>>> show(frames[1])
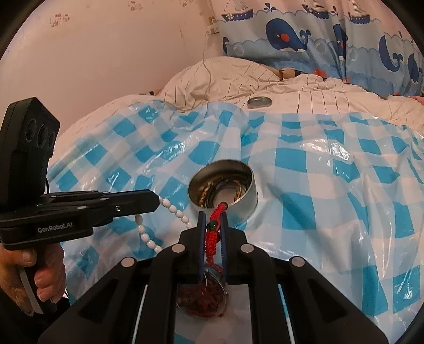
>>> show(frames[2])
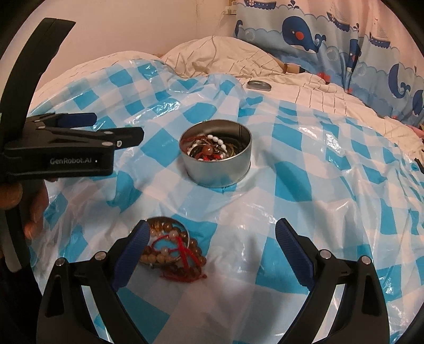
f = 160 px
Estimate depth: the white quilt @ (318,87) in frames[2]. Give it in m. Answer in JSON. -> {"value_m": 0.586}
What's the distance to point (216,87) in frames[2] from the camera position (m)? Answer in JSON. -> {"value_m": 0.385}
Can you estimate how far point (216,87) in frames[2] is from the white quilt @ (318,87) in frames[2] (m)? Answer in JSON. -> {"value_m": 0.584}
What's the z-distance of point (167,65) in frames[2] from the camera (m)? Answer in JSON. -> {"value_m": 0.492}
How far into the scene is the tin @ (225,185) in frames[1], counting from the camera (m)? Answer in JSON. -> {"value_m": 0.281}
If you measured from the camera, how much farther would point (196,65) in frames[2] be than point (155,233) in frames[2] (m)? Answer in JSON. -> {"value_m": 0.458}
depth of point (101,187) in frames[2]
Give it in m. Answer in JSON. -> {"value_m": 0.195}
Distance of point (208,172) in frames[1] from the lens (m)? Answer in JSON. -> {"value_m": 0.278}
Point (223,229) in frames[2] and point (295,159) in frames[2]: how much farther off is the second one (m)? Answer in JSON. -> {"value_m": 0.046}
